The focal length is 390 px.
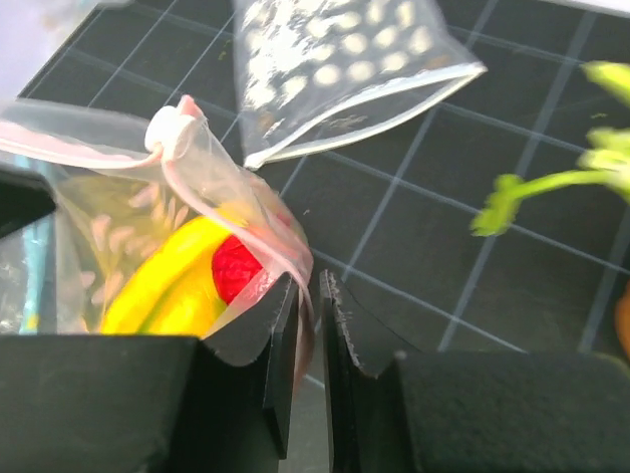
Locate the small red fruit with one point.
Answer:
(235, 268)

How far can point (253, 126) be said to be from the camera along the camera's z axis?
46.0 cm

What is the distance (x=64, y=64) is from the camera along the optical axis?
0.554 metres

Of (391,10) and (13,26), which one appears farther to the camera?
(13,26)

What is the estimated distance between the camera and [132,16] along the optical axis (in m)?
0.568

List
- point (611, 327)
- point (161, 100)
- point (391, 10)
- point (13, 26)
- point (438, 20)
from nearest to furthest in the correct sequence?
point (611, 327), point (438, 20), point (391, 10), point (161, 100), point (13, 26)

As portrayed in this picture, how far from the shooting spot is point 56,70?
553 mm

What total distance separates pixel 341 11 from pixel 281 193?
261 millimetres

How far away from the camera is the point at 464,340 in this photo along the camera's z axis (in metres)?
0.349

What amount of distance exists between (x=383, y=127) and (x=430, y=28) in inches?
5.05

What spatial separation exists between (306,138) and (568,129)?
0.903 feet

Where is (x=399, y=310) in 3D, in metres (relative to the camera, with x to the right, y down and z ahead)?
(0.079, 0.069, 0.366)

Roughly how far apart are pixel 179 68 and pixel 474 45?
0.373 meters

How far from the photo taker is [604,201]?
371 mm

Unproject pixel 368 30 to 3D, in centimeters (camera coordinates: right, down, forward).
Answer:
(6.7, -25.6, 48.5)

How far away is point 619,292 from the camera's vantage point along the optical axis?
1.121ft

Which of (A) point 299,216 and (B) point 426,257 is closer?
(B) point 426,257

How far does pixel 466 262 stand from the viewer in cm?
37.2
